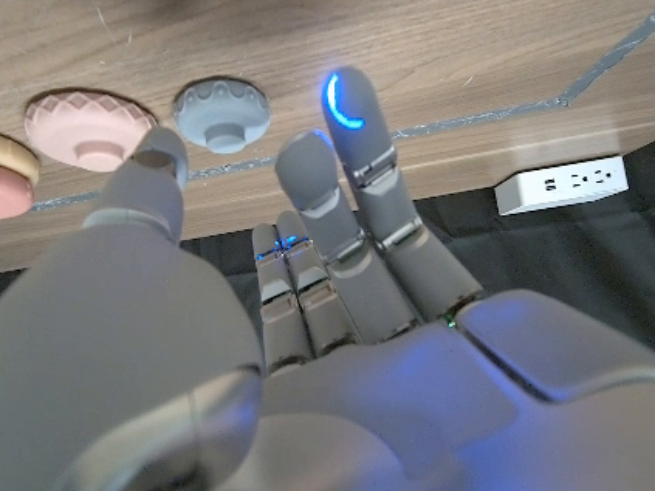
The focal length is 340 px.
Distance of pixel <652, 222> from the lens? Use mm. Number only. 555
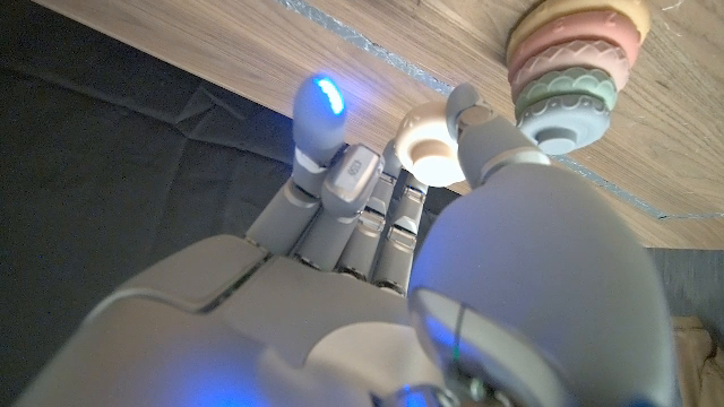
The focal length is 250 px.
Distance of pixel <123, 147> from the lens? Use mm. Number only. 429
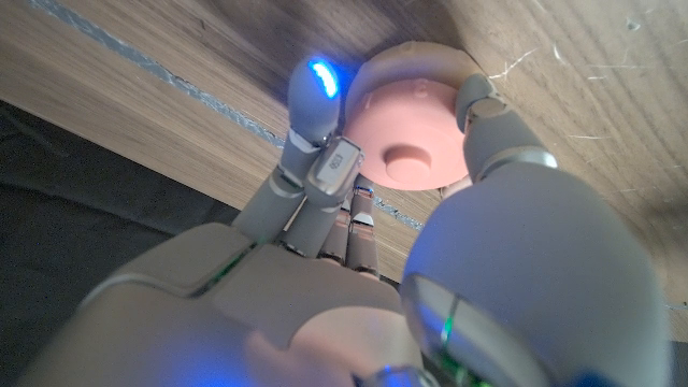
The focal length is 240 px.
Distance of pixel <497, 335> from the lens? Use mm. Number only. 39
